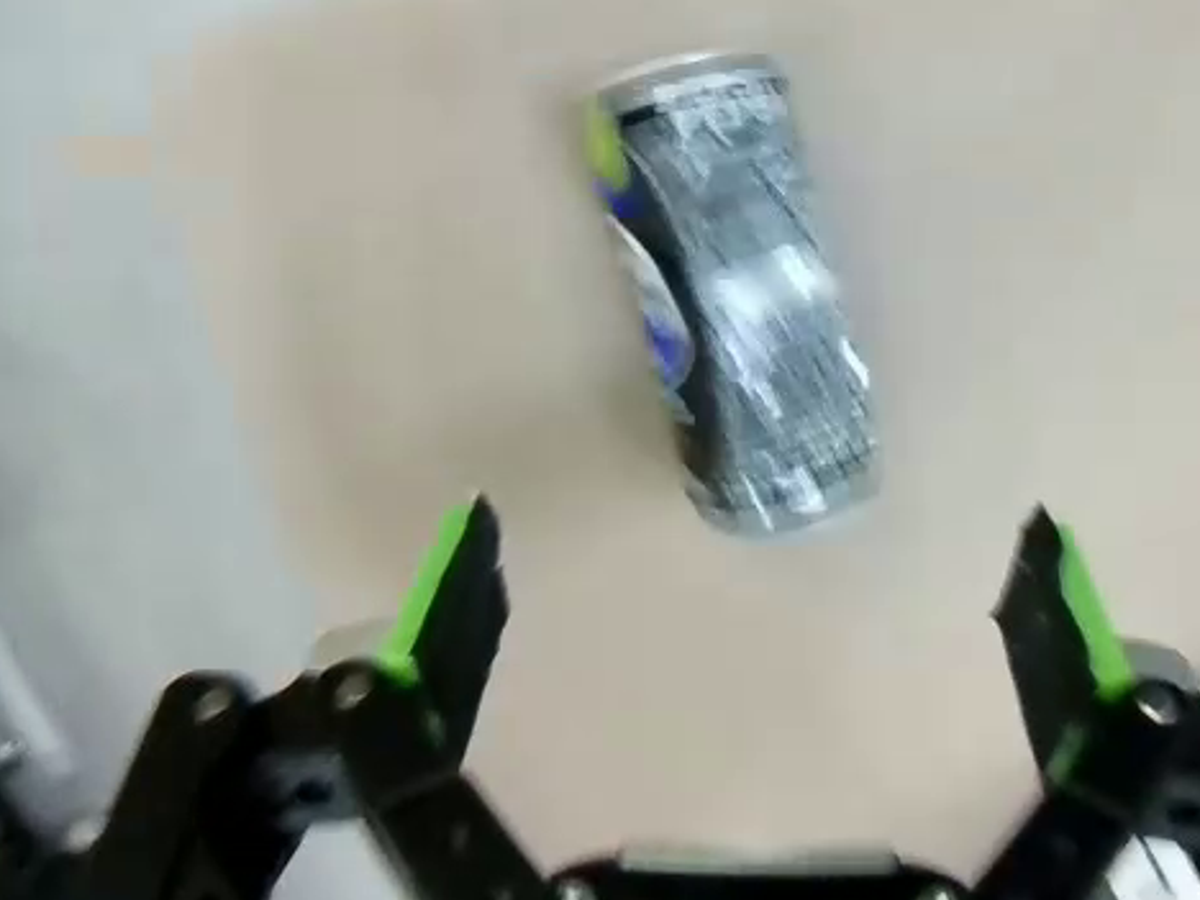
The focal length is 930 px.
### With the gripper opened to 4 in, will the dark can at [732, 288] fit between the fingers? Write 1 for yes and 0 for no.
1

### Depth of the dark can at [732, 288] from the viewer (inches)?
approx. 8.6 in

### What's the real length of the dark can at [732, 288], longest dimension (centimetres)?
approx. 11.8 cm

